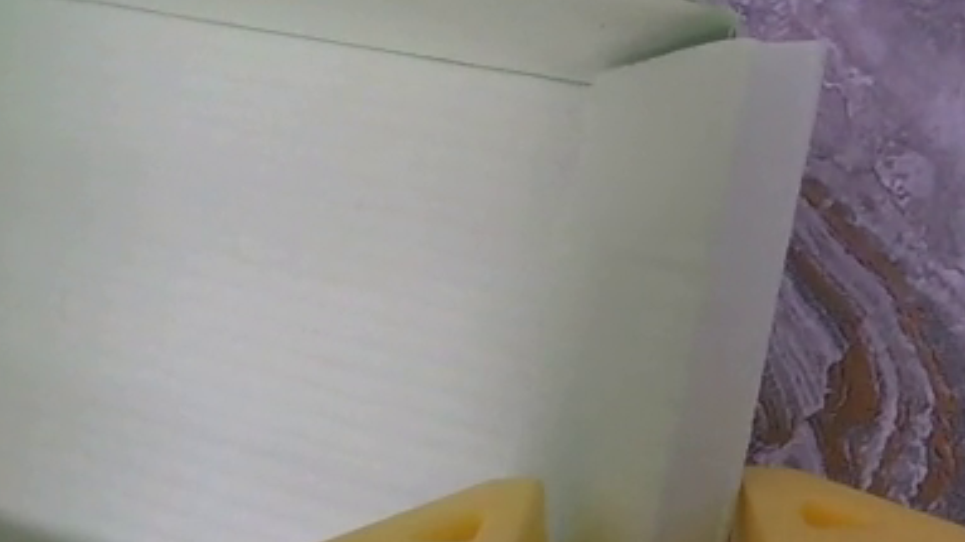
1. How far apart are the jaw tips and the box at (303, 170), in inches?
2.8
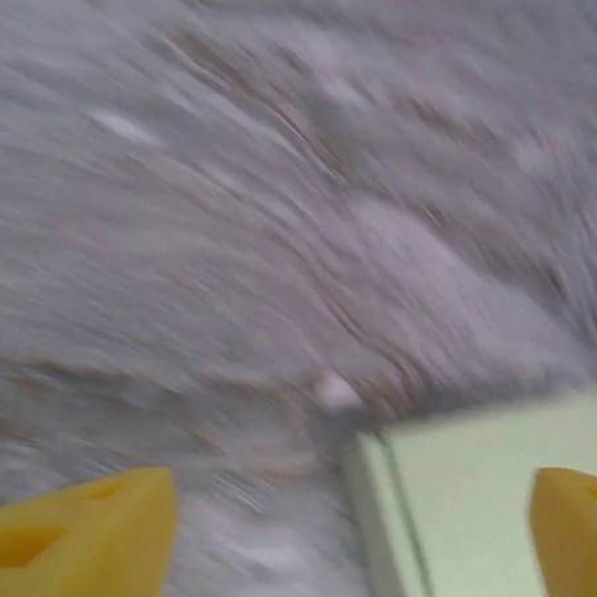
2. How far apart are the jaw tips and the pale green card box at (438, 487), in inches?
5.3
